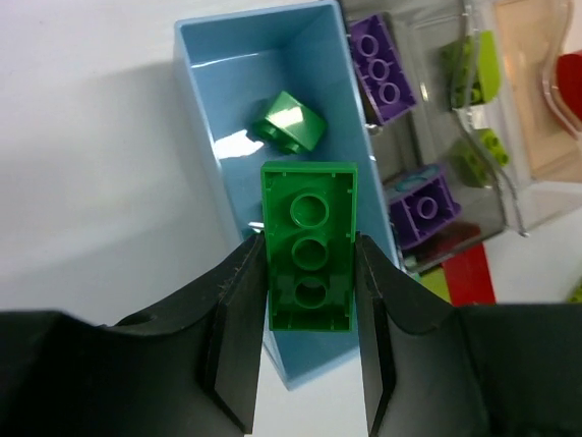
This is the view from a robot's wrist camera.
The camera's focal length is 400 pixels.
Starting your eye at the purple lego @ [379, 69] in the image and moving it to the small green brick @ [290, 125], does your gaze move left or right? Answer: left
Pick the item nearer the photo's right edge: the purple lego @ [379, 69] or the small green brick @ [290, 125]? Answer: the purple lego
